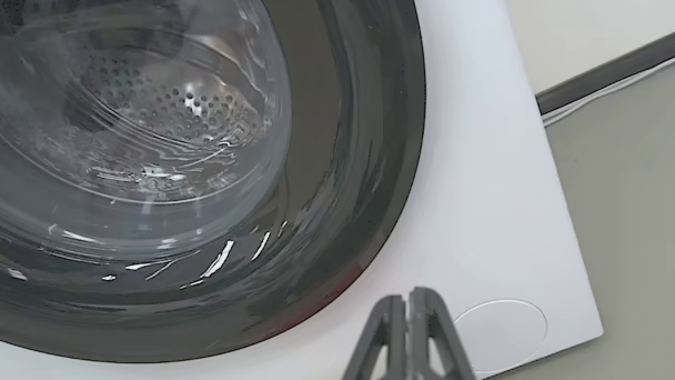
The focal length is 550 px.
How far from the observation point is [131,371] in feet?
1.998

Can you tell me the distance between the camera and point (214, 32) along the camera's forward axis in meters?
0.458

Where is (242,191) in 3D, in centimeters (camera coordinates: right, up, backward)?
(-8.4, -0.2, -50.4)

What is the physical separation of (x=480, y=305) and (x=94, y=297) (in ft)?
1.259

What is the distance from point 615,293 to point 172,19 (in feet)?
1.933

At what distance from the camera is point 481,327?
58.4 cm

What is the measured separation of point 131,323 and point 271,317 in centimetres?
13.2

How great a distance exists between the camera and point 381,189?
1.505 feet

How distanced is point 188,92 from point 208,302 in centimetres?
18.9

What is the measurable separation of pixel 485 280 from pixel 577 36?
605mm

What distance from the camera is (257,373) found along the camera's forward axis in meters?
0.607

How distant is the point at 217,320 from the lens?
52.1 centimetres

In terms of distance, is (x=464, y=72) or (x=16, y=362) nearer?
(x=464, y=72)

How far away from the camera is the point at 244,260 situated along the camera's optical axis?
0.507 metres

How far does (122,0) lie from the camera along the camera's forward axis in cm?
45.5

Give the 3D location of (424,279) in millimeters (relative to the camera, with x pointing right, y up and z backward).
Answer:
(88, -90, -541)

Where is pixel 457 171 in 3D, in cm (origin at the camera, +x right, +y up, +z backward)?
(10.7, 1.7, -48.1)

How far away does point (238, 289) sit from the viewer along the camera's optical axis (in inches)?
20.17

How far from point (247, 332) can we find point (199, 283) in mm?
65
